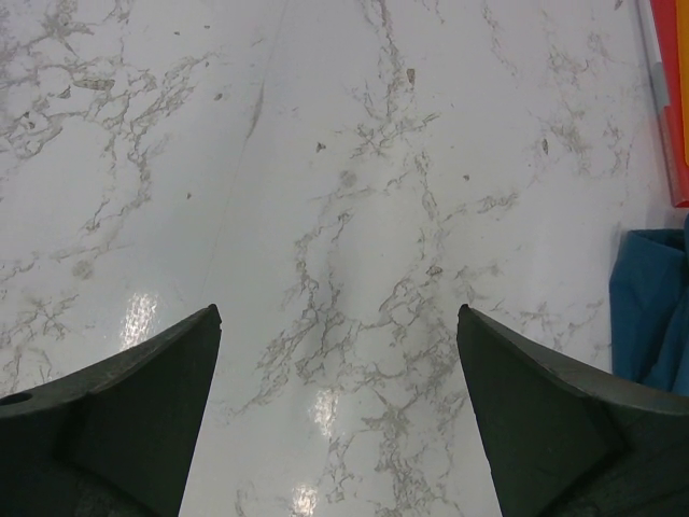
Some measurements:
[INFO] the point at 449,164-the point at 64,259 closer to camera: the point at 64,259
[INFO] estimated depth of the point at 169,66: 31 centimetres
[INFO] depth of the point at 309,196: 31 centimetres
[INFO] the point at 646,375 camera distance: 32 centimetres
